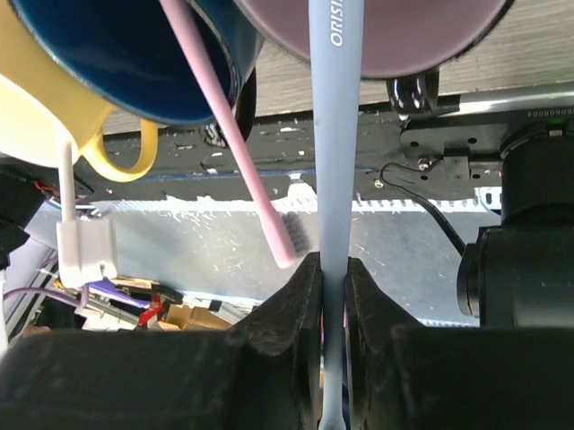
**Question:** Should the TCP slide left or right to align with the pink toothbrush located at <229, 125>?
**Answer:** Left

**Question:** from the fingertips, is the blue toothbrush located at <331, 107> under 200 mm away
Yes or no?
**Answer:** Yes

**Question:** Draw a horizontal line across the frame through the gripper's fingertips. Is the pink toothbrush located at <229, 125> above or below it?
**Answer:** Above

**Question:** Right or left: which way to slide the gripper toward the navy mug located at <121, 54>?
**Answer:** Left

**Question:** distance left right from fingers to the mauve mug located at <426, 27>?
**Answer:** Right 31 mm

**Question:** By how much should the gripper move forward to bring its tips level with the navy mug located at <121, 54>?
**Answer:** 96 mm

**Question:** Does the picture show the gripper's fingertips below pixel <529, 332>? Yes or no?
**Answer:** No

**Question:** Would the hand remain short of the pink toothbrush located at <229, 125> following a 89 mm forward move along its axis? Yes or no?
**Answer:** No

